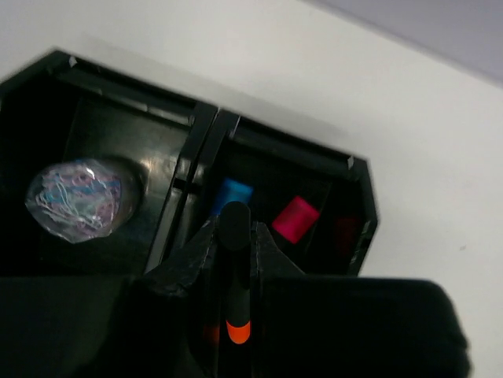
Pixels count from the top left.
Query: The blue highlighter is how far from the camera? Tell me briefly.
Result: About 24.1 cm.
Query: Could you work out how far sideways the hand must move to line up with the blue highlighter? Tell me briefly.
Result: Close to 0.9 cm to the left.
